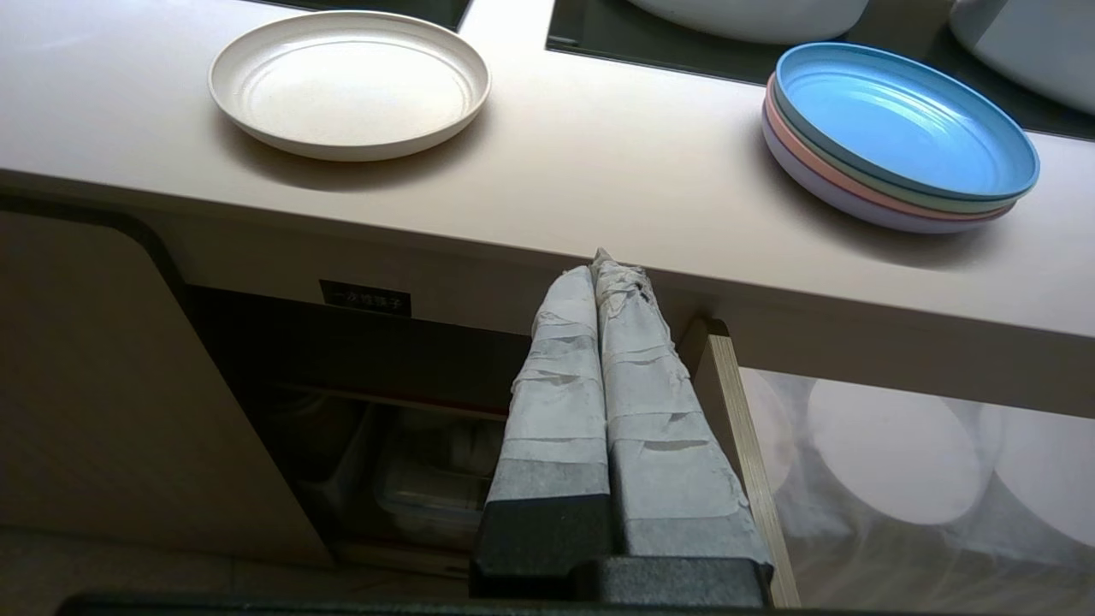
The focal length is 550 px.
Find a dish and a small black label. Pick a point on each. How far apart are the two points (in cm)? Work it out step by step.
Dish: at (348, 80), depth ≈ 42.9 cm
Small black label: at (365, 298), depth ≈ 40.9 cm
Gap in the image plane ≈ 17.2 cm
Depth gap = 42.9 − 40.9 = 2.0 cm
Total distance = √(gap in the image plane² + depth gap²) = √(17.2² + 2.0²) = 17.3 cm
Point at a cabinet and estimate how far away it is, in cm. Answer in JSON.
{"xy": [358, 394], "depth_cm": 72.3}
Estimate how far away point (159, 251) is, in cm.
38.5
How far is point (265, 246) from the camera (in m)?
0.374
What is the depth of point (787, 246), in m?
0.374
